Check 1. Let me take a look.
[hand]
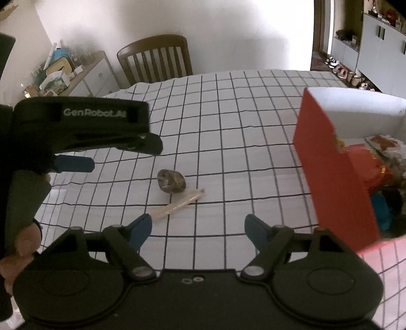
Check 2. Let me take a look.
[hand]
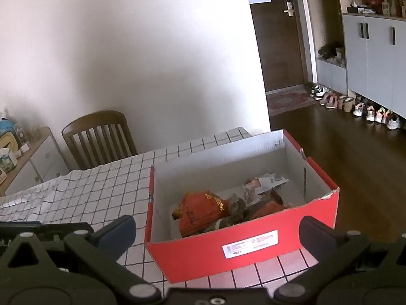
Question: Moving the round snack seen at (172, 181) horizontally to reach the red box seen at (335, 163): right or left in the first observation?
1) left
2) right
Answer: 2

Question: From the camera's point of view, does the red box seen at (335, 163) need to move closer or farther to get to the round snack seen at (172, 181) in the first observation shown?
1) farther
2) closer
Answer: 1

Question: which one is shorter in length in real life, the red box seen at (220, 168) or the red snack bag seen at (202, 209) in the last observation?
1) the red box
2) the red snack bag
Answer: 2

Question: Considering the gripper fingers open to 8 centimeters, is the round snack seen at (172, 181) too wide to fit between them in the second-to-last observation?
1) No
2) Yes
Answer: 1

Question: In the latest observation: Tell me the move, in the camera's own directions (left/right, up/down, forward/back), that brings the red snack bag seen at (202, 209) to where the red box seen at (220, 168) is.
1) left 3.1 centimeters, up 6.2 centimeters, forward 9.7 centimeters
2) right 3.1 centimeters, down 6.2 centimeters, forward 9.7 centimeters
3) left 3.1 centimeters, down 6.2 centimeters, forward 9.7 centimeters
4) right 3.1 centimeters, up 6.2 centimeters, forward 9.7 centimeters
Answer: 4

